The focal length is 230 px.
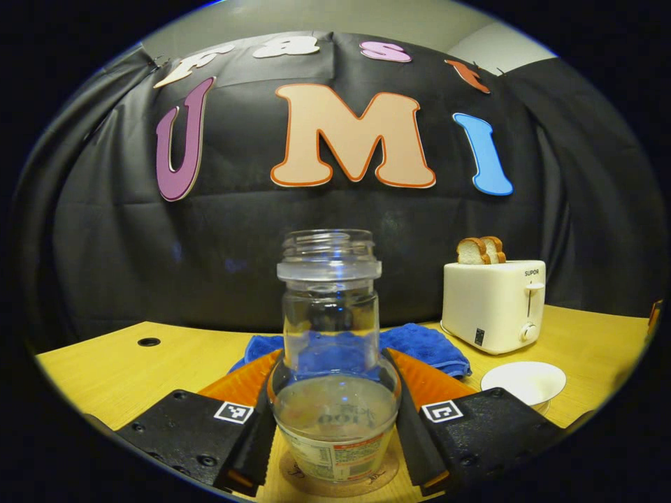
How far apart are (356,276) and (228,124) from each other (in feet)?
1.753

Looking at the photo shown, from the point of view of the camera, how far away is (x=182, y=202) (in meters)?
0.407

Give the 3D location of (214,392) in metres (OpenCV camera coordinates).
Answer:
(-0.053, 0.070, 0.068)

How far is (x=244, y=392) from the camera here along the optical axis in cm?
7.4

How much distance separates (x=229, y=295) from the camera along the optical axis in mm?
436

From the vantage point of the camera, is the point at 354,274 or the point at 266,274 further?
the point at 266,274

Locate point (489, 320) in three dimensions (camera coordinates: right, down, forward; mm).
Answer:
(231, 116, 262)

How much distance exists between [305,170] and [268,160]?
0.084m

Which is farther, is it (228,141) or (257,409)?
(228,141)

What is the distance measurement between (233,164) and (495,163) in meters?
0.653

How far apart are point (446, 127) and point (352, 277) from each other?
1.940 feet

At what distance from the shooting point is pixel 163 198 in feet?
1.336

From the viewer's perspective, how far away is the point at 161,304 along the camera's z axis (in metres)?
0.417

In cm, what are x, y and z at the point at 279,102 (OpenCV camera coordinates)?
(-12.8, -39.4, 39.7)

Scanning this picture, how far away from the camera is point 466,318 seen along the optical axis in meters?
0.327

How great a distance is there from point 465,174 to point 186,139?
2.051ft

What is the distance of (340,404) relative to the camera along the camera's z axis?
0.067m

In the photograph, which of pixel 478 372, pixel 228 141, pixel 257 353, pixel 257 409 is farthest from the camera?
pixel 228 141

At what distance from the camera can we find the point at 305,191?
0.417 meters

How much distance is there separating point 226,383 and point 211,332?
17.80 inches

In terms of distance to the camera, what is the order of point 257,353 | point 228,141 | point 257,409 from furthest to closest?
point 228,141 → point 257,353 → point 257,409

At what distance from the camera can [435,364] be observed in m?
0.228

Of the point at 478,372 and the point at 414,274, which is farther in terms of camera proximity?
the point at 414,274
